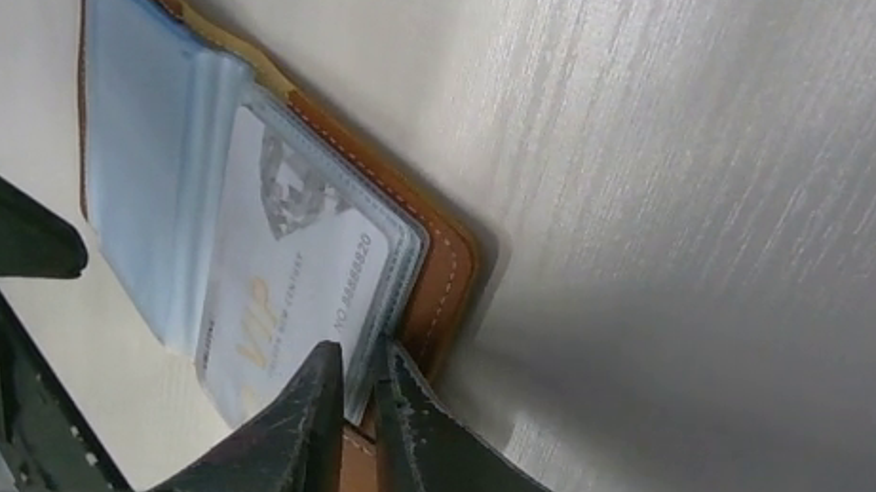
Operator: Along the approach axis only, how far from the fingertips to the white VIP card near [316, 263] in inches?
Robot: 0.7
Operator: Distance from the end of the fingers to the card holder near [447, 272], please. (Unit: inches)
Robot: 1.1
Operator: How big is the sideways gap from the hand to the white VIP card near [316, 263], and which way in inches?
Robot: left by 0.4
